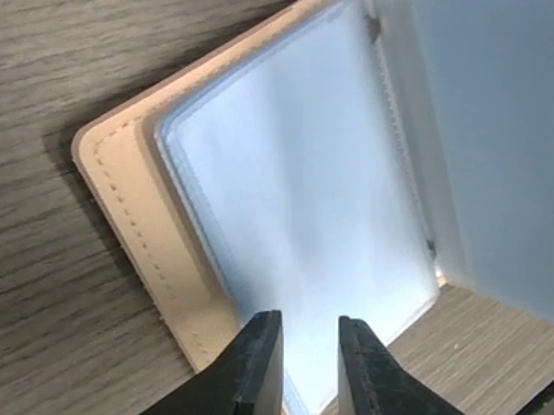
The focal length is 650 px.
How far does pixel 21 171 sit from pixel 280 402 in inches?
3.05

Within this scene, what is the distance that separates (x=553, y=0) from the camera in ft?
0.408

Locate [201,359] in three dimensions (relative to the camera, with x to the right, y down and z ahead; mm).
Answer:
(-18, 36, 152)

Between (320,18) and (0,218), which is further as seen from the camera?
(320,18)

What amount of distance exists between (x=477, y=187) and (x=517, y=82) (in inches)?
1.25

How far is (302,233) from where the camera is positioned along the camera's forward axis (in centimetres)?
15.7

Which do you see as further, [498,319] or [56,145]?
[498,319]

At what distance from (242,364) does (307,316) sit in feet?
0.187

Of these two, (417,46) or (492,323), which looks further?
(492,323)

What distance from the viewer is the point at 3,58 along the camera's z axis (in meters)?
0.118

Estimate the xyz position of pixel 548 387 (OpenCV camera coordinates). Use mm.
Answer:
(125, 83, 288)

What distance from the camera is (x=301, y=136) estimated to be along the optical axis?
15.1 centimetres

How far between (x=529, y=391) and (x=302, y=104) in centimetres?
19.3

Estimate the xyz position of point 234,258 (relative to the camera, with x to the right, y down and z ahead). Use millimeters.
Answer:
(-9, 12, 147)

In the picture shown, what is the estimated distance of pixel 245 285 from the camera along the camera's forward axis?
15.1cm

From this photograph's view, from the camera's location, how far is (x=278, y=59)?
0.470ft

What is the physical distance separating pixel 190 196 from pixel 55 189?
0.086 feet

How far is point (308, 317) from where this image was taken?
16.5 centimetres

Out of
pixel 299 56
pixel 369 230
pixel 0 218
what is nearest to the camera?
pixel 0 218

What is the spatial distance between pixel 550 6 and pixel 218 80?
67mm

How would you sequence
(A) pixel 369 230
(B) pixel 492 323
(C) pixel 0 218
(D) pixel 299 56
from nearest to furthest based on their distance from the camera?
1. (C) pixel 0 218
2. (D) pixel 299 56
3. (A) pixel 369 230
4. (B) pixel 492 323

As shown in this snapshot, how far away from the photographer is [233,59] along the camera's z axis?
0.142 meters

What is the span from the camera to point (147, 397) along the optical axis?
0.151 metres
